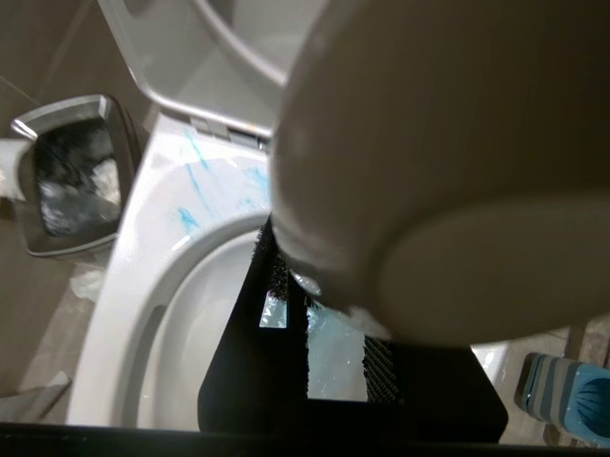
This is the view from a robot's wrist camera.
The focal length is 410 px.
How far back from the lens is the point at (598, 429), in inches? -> 22.8
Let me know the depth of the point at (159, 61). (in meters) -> 0.331
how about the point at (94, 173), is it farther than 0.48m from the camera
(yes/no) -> yes
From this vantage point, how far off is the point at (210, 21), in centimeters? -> 25.8
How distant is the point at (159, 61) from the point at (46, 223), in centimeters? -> 36.7
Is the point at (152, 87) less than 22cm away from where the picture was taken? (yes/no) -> no
